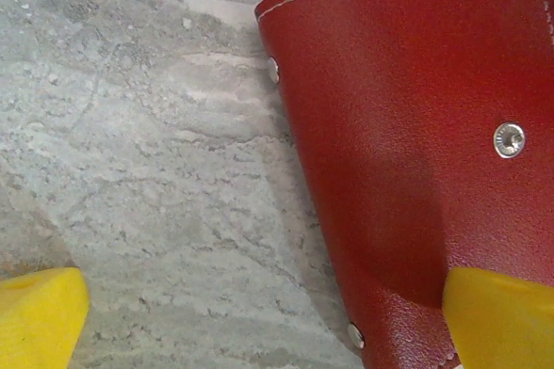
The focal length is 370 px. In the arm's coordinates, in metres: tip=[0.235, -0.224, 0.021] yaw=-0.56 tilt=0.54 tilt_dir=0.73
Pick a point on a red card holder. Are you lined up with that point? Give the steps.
Red card holder: pixel (413, 54)
Spot straight below the gripper: (257, 279)
Error right in the image ≈ 0.034 m
Error up in the image ≈ 0.057 m
Image right, in the arm's axes = (cos(yaw), sin(yaw)) = (cos(-0.56), sin(-0.56)) = (0.847, -0.531)
Image up, in the arm's axes = (-sin(yaw), cos(yaw)) = (0.531, 0.847)
Move = error right · image right + error up · image up = 0.034 · (0.847, -0.531) + 0.057 · (0.531, 0.847) = (0.059, 0.030) m
Target = tip + move = (0.235, -0.224) + (0.059, 0.030) = (0.294, -0.194) m
Length of the move = √(0.059² + 0.030²) = 0.066 m
Lined up (within 0.02 m)? 0.066 ≥ 0.02, so no
